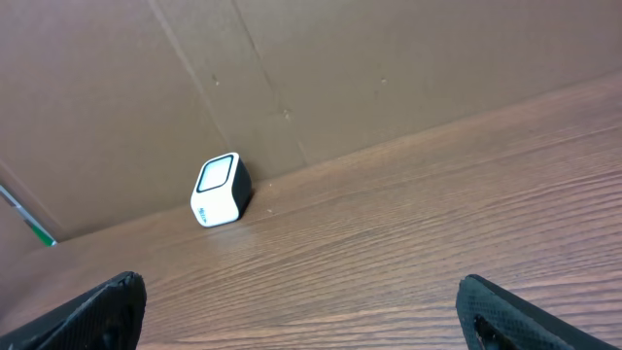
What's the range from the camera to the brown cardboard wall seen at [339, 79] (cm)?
57.0 cm
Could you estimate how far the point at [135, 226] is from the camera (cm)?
75.6 cm
